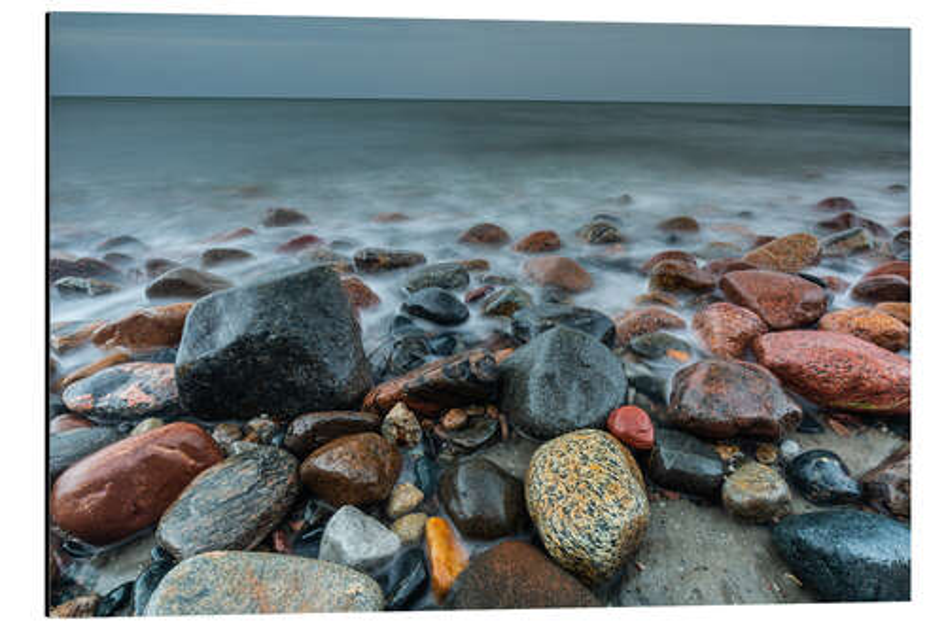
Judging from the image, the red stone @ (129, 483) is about 8 inches long.
